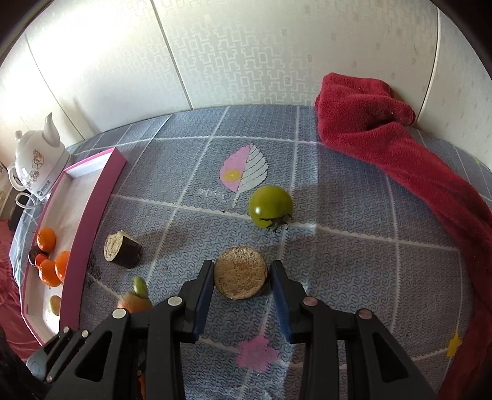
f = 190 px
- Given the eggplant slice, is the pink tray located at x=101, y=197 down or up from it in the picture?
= up
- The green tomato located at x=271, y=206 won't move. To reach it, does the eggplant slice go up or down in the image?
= up
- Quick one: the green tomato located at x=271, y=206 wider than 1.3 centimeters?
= yes
